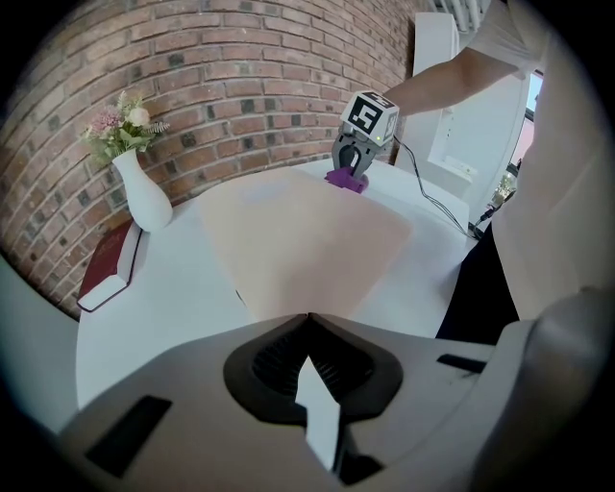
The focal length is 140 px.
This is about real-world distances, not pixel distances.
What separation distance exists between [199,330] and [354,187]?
1.331 ft

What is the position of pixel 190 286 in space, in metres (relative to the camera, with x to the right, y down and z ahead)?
(-0.183, 0.067, 0.188)

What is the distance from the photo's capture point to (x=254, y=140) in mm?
422

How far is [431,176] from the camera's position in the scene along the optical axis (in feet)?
2.857

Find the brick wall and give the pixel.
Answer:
(240,77)

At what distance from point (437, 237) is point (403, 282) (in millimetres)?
191

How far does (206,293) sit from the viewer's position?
0.183m

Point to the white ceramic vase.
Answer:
(144, 197)

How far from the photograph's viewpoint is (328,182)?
12.47 inches

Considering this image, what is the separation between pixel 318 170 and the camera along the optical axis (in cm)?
52.9

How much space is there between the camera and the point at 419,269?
0.216 meters

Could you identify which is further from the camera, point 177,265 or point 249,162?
point 249,162

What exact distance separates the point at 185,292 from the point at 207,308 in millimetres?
53

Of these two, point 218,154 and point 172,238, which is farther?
point 218,154

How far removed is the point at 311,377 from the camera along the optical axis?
12.2 cm

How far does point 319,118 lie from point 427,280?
2.262 ft

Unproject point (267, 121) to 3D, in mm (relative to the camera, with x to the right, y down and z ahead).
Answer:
(-138, -422, 406)

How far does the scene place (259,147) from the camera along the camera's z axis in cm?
44.9

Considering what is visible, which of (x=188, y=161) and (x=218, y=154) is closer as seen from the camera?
(x=188, y=161)
